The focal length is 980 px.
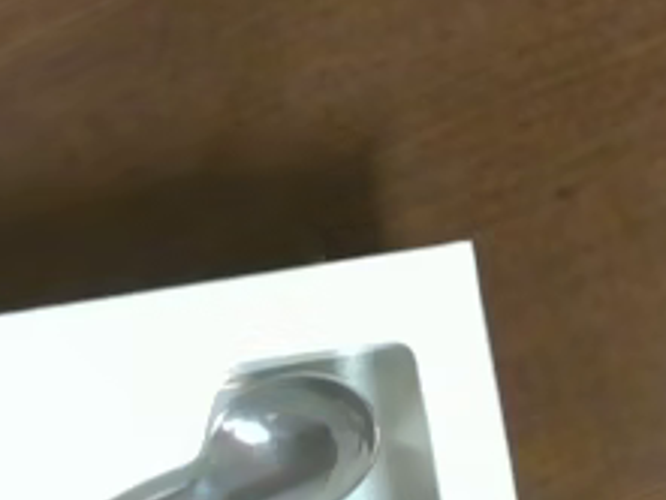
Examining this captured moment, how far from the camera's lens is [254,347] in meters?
0.244

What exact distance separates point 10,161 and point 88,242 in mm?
36

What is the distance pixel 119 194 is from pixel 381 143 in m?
0.083

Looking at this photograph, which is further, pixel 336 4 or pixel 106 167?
pixel 106 167

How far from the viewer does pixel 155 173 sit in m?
0.309

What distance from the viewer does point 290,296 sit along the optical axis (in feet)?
0.787

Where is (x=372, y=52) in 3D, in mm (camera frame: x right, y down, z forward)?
(12, -57, 288)

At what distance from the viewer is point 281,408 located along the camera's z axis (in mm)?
280

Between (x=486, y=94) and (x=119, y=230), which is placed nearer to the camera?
(x=486, y=94)

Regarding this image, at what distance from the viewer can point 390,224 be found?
28.7 centimetres

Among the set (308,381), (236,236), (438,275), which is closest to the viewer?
(438,275)

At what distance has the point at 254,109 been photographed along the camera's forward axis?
299 mm

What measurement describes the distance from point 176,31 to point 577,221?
132mm

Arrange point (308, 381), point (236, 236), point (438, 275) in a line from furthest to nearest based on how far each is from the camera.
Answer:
1. point (236, 236)
2. point (308, 381)
3. point (438, 275)

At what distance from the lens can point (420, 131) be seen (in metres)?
0.284

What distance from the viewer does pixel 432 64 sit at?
28.2 centimetres

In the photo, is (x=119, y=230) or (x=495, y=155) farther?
(x=119, y=230)

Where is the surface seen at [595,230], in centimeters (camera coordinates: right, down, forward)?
(7.4, -0.6, 26.8)

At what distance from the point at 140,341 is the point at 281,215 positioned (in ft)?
0.209

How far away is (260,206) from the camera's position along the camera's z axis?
0.981 ft

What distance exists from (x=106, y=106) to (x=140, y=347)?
0.093m

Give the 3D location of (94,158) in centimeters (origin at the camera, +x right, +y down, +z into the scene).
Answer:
(-7.0, -2.8, 31.5)

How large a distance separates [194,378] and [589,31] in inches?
6.04
